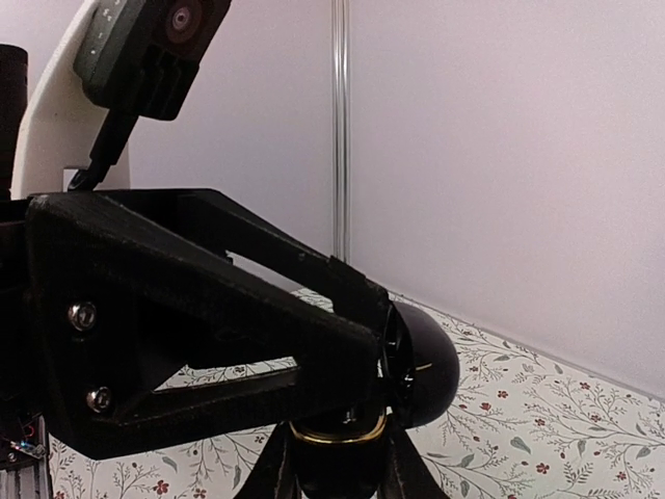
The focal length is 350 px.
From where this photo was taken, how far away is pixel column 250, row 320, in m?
Looks like 0.063 m.
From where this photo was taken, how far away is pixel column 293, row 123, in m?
Looks like 0.770 m.
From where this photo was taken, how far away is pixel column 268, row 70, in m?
Looks like 0.694 m.
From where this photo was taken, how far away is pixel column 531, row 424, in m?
Looks like 0.372 m.
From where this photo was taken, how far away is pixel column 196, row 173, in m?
Looks like 0.653 m.
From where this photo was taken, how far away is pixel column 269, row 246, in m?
Looks like 0.104 m.
